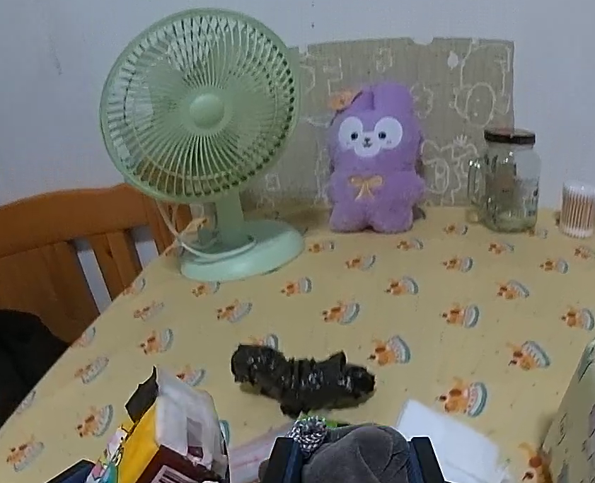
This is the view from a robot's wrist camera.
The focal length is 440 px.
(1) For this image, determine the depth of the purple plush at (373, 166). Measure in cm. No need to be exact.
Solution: The depth is 59 centimeters.
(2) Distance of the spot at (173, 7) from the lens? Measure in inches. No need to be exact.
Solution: The camera is 26 inches from the spot at (173, 7).
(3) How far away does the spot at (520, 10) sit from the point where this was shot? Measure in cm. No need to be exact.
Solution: Maybe 55 centimeters.
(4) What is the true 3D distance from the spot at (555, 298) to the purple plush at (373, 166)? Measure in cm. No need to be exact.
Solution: Close to 30 centimeters.
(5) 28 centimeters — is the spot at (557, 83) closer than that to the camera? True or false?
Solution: False.
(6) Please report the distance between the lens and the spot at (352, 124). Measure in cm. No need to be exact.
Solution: Somewhere near 62 centimeters.
